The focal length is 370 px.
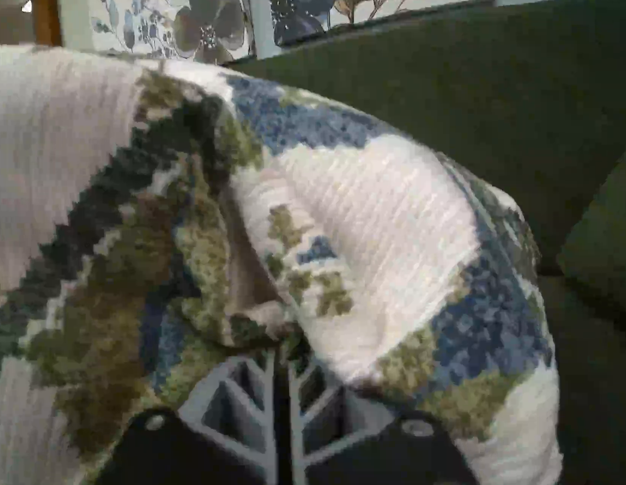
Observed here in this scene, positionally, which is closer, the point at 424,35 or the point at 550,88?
the point at 550,88

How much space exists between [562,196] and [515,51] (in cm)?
23.6

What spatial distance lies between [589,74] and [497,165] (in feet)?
0.637

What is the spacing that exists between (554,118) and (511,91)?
0.076 meters

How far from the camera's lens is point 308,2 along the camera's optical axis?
1.000m

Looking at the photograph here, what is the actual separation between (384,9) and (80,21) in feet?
4.689

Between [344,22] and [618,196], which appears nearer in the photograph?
[618,196]

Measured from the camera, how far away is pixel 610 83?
479mm

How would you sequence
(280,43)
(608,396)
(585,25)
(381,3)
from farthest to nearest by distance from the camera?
(280,43) → (381,3) → (585,25) → (608,396)

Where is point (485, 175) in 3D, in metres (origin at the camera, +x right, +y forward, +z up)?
(0.259, 0.551, 0.101)

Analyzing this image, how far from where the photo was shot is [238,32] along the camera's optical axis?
1.122 m

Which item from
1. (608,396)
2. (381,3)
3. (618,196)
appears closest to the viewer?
(608,396)

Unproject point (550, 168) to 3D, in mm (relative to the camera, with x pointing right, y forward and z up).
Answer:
(344, 515, 107)

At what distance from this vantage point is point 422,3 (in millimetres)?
879

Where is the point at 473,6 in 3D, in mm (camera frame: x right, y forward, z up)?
(396, 846, 576)

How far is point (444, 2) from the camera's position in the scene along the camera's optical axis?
2.811 feet

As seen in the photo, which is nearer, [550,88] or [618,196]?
[618,196]

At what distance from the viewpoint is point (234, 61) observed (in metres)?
1.158

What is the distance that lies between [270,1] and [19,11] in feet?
11.103

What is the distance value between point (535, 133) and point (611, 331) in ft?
1.067

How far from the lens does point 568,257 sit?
1.360ft

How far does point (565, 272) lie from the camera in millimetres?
413

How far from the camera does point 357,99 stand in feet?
2.118
